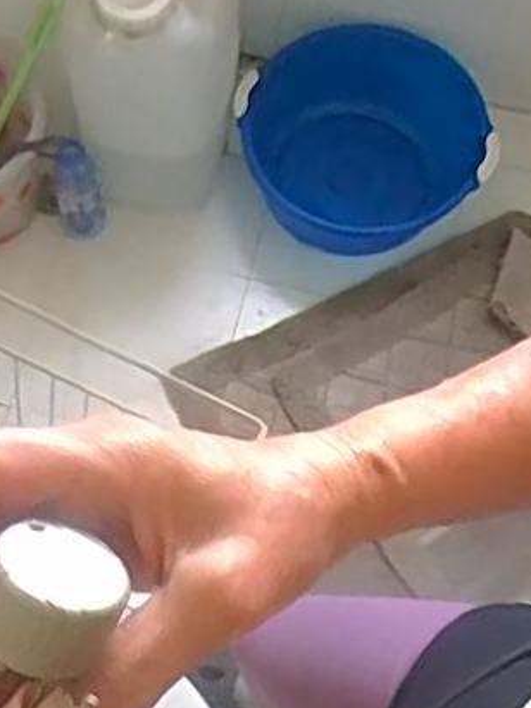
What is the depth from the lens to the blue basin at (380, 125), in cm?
153.1
